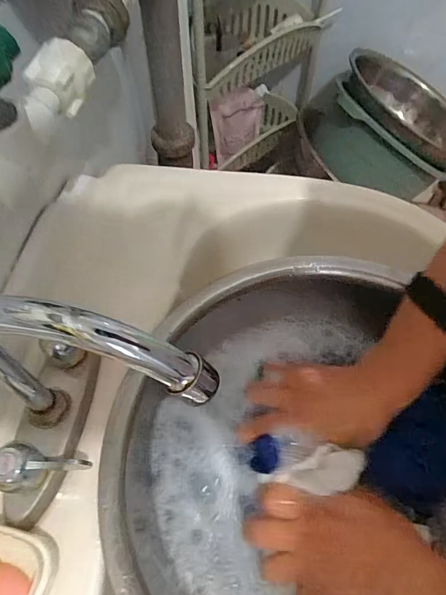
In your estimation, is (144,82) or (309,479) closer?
(309,479)

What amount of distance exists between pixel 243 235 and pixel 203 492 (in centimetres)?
28.4

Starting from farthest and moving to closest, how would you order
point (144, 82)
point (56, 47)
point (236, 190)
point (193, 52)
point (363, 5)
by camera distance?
point (363, 5) → point (193, 52) → point (144, 82) → point (236, 190) → point (56, 47)

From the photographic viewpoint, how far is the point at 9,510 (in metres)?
0.313

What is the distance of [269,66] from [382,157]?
0.416m

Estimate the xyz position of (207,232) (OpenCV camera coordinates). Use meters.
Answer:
(-0.019, -0.077, 0.492)

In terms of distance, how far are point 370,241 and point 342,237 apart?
0.109 feet

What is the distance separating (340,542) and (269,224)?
334 mm

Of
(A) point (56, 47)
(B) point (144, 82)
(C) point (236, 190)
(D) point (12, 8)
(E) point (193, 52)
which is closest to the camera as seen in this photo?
(A) point (56, 47)

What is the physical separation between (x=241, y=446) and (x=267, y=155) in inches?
42.75

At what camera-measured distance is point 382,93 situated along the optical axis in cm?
104.8

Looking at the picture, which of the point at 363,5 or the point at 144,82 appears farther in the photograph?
the point at 363,5

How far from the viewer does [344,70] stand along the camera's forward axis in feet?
3.919

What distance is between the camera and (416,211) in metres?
0.492

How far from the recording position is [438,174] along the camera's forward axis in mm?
999

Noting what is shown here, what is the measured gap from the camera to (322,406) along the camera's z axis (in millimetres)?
391

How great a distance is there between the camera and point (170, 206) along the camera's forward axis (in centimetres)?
49.2

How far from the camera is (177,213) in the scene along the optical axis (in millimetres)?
492

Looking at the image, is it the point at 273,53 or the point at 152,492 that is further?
the point at 273,53

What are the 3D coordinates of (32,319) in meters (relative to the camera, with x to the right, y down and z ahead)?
(-0.083, 0.009, 0.179)

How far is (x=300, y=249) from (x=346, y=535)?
0.311m

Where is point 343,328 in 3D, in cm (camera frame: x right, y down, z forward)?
(13.9, 3.6, 47.6)

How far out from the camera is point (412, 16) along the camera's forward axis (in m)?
1.088
